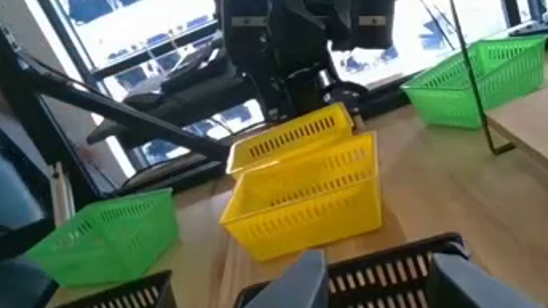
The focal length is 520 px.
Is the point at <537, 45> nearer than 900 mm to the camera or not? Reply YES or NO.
YES.
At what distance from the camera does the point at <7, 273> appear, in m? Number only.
0.890
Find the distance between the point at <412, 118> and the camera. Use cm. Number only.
67.9
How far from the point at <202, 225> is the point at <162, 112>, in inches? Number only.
22.2
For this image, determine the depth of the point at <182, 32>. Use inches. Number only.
143.8
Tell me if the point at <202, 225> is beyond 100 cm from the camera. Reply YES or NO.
NO.
